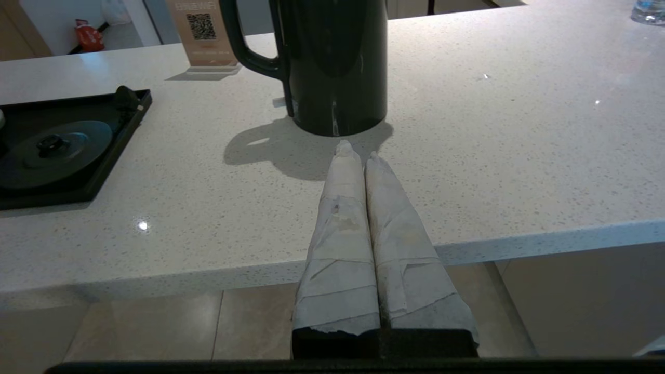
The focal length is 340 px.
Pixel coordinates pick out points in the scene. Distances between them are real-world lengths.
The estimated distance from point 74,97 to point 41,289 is 37.1 centimeters.
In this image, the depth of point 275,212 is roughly 35.6 centimeters.
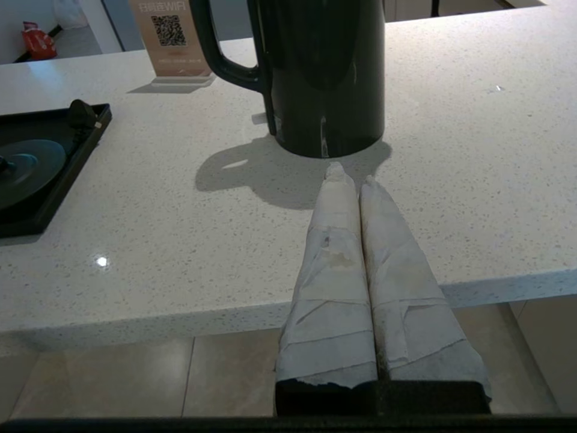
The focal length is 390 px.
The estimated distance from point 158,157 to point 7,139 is 23.1 centimeters.
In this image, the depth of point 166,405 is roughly 111.5 centimeters.
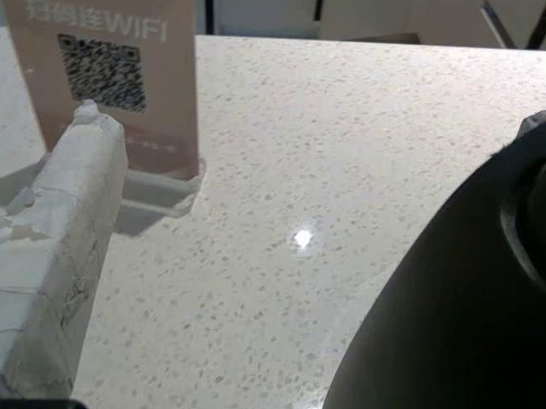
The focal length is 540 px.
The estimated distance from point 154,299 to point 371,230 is 13.1 centimeters.
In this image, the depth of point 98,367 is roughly 25.6 centimeters.
